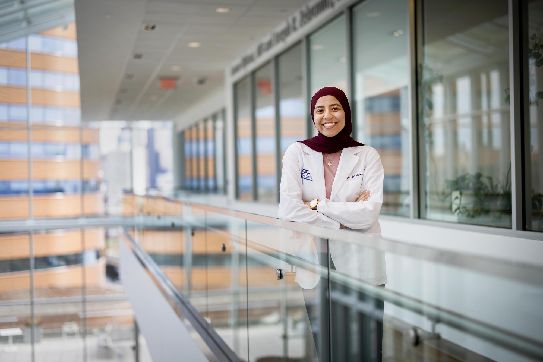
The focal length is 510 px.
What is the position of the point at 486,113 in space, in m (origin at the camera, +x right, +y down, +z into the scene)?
(2.61, -0.81, 6.16)

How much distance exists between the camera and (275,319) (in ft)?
9.57

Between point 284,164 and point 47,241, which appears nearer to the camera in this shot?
point 284,164

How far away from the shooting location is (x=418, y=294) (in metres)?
1.49

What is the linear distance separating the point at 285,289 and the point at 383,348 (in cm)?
96

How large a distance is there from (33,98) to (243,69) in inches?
401

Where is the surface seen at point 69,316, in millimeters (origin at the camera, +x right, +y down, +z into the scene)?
(-6579, 4401, 16500)

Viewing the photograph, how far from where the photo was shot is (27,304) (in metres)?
16.2

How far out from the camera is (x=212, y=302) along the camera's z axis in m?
4.58

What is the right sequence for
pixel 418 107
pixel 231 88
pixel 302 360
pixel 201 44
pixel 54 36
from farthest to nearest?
pixel 54 36 > pixel 231 88 > pixel 201 44 > pixel 418 107 > pixel 302 360

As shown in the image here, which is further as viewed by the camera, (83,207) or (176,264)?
(83,207)

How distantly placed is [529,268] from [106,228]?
1875 cm

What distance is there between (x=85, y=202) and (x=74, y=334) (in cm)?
487

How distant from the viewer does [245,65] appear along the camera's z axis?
34.3 ft

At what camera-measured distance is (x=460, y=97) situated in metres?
6.48

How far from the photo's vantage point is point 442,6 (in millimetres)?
5160

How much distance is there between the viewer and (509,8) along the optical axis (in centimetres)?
409

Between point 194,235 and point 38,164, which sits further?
point 38,164

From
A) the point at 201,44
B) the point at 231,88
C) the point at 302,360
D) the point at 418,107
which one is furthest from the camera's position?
the point at 231,88

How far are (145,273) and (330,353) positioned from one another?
251 inches

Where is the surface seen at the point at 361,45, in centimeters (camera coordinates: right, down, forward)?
(113, -170, 636)

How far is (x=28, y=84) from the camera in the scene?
55.9 ft

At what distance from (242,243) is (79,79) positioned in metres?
9.82
